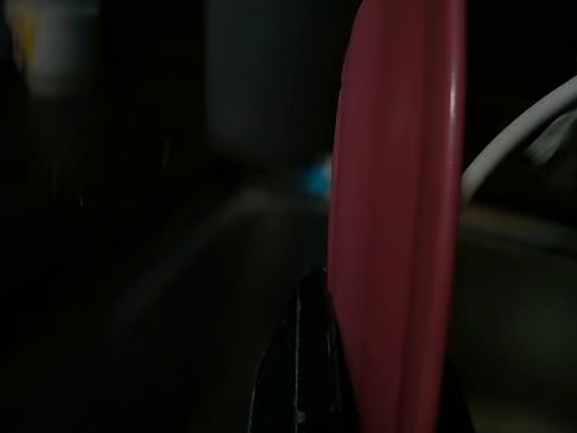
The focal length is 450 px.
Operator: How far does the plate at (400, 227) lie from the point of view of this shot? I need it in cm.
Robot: 6.3
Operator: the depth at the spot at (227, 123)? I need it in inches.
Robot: 14.5
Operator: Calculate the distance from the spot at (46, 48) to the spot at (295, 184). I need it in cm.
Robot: 29.2
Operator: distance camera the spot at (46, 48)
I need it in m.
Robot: 0.449
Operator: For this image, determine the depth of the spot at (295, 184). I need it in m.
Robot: 0.375
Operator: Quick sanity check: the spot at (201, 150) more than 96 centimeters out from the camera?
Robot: No
